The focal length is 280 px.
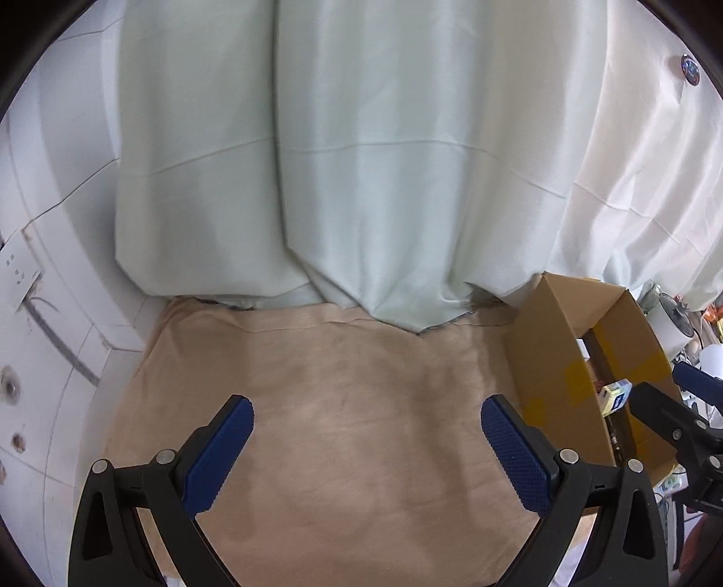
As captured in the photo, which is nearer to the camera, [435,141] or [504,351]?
[435,141]

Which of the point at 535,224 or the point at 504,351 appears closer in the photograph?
the point at 535,224

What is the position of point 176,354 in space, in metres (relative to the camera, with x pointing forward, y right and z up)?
(0.365, -0.289, -0.072)

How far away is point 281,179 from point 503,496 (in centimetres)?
49.3

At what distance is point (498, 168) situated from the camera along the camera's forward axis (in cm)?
28.0

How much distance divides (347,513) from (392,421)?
0.14m

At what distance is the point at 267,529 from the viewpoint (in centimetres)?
23.9

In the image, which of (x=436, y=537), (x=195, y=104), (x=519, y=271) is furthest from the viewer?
(x=519, y=271)

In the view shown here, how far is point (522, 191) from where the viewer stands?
0.28m

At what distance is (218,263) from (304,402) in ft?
0.74

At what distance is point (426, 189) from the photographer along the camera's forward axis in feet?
1.07

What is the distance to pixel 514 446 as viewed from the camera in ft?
0.24

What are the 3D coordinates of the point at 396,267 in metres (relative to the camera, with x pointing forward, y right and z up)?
(0.419, 0.055, 0.062)

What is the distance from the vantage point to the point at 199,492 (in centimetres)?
6.0

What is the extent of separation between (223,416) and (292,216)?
260 mm

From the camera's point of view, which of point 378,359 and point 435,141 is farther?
point 378,359

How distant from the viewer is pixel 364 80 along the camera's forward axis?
204 millimetres

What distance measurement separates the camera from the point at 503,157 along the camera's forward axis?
265 millimetres

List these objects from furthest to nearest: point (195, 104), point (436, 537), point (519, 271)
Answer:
point (519, 271) > point (436, 537) > point (195, 104)

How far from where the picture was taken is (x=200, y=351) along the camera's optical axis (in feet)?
1.24

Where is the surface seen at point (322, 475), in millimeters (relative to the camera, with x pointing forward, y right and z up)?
(302, -48, -209)

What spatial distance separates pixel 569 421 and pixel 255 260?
45.4cm

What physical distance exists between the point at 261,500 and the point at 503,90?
55.6 cm
